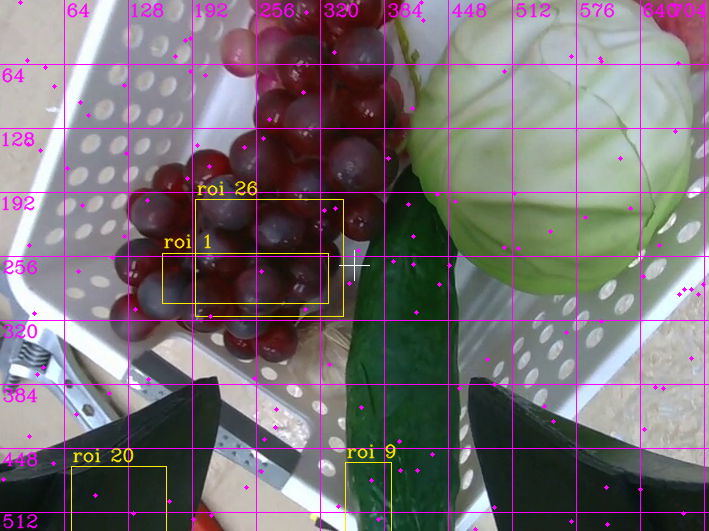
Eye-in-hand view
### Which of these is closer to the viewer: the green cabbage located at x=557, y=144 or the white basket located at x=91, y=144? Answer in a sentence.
The green cabbage sits closer.

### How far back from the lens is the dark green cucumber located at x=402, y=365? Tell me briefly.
17.6 cm.

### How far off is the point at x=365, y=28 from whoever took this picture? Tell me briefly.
Looks like 16.6 cm.

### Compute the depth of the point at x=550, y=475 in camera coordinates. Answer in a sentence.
It's about 8.7 cm away.

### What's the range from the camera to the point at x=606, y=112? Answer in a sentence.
The camera is 12.5 cm from the point at x=606, y=112.

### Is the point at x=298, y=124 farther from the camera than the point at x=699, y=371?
Nope.

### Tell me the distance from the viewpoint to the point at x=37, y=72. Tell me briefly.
Looks like 26.1 cm.

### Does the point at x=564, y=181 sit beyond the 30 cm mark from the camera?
Nope.

